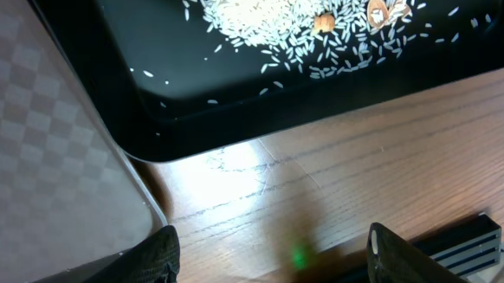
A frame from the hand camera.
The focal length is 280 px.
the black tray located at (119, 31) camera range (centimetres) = 16.2
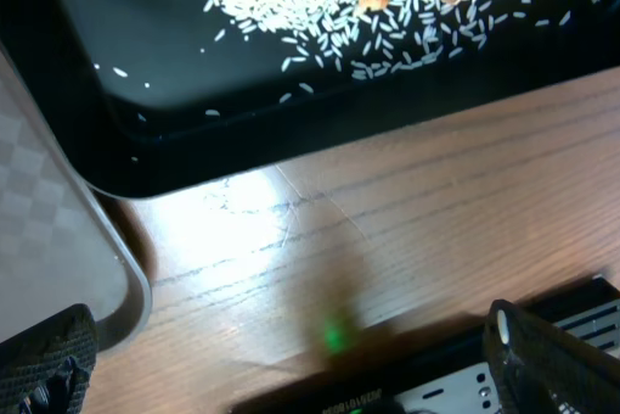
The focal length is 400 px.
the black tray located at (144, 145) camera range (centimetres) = 18.6
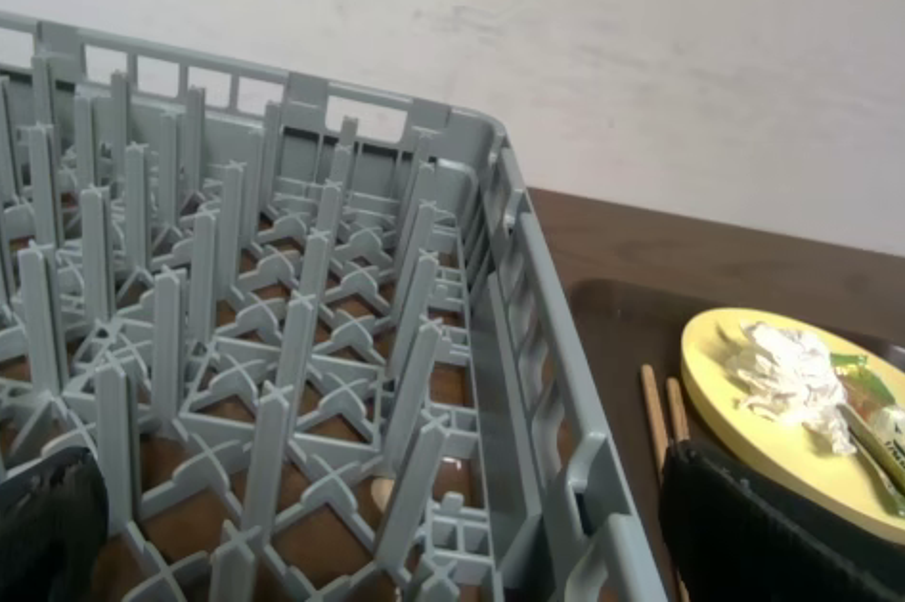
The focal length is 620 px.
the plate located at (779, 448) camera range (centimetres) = 35.5
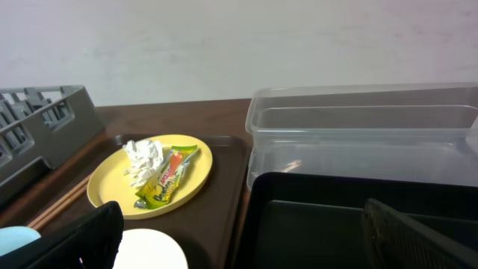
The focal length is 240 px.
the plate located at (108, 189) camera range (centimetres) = 35.7
